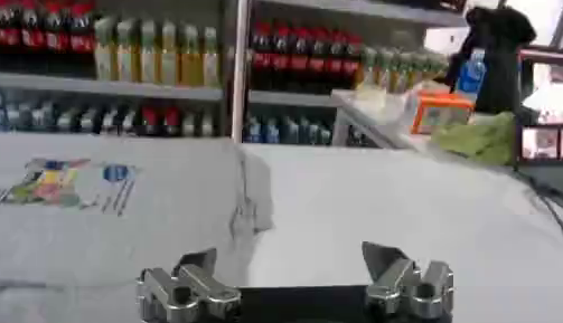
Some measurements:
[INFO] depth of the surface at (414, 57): 151 cm
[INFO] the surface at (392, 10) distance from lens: 141 cm
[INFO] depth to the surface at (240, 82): 125 cm
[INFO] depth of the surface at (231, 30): 124 cm
